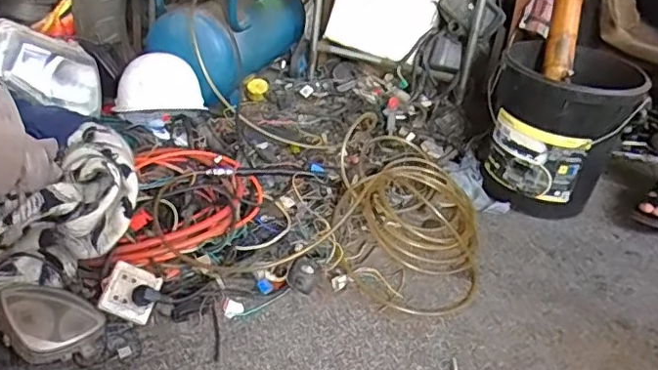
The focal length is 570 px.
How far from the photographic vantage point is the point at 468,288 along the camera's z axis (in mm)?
1171

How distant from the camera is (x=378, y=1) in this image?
5.993 ft

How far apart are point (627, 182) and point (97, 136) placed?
1.46 metres

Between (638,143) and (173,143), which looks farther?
(638,143)

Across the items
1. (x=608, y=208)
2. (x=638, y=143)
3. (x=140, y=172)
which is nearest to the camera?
(x=140, y=172)

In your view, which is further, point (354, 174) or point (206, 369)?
point (354, 174)

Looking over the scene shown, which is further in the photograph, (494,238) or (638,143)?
(638,143)

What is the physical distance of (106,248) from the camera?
3.250 ft

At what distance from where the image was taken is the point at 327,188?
131.2 centimetres

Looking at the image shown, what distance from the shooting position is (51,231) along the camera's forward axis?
2.996 feet

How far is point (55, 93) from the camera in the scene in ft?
4.16

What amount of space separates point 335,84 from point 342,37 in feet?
0.64

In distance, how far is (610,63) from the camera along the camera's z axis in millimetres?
1516

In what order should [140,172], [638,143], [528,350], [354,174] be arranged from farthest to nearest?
[638,143]
[354,174]
[140,172]
[528,350]

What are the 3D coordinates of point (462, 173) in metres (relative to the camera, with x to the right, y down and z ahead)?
(0.350, -0.032, 1.518)

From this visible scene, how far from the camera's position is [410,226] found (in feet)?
4.36

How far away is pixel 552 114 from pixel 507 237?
29.8 centimetres

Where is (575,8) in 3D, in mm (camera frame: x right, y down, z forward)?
(637, -460, 1502)

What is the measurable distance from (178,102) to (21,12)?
93.3 cm

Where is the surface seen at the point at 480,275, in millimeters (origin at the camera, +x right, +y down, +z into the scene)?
(313, 188, 1213)

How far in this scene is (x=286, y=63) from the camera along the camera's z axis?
1.97 metres

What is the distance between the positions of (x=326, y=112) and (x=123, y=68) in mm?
594

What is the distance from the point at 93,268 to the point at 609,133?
1.14m
